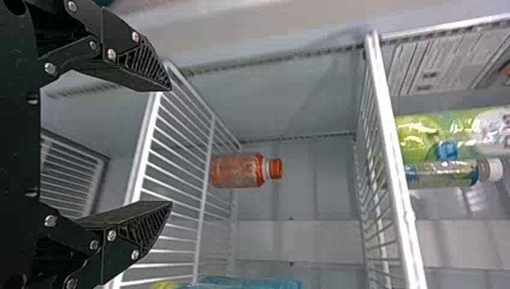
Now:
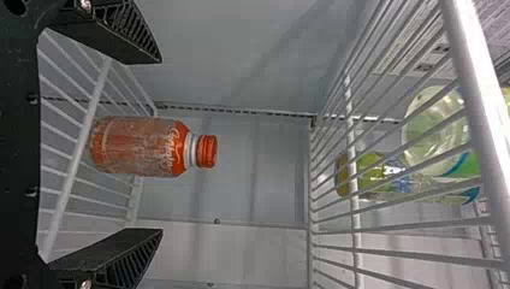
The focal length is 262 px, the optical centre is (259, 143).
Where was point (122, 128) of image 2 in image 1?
[226, 161]
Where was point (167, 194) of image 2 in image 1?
[254, 202]
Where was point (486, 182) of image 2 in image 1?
[386, 165]
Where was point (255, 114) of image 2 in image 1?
[309, 138]
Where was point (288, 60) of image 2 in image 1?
[321, 101]
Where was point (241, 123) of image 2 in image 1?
[300, 145]
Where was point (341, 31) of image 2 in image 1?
[349, 80]
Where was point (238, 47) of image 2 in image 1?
[286, 100]
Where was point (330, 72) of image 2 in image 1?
[353, 103]
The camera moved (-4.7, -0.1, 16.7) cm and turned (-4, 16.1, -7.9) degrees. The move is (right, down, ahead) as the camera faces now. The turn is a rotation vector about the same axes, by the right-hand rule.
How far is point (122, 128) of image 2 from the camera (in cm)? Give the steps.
In image 1: (226, 161)
Lens distortion: small
Corrected for the turn = (226, 161) rotated by (4, -16.1, 7.9) degrees = (146, 133)
Disparity in x = 146 − 122 = 24 px
Pixels from centre = 146 − 259 = -113 px
Depth = (focal length × move right − pixels from centre × move ahead) ÷ disparity = (262 × (-4.7) − (-113) × 16.7) ÷ 24 = (-1231.4 − (-1887.1)) ÷ 24 = 655.7 ÷ 24 = 27.3 cm
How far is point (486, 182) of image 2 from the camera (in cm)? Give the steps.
In image 1: (386, 165)
Lens distortion: small
Corrected for the turn = (386, 165) rotated by (4, -16.1, 7.9) degrees = (301, 156)
Disparity in x = 301 − 486 = -185 px
Pixels from centre = 301 − 259 = 42 px
Depth = (focal length × move right − pixels from centre × move ahead) ÷ disparity = (262 × (-4.7) − 42 × 16.7) ÷ (-185) = (-1231.4 − 701.4) ÷ (-185) = -1932.8 ÷ (-185) = 10.4 cm
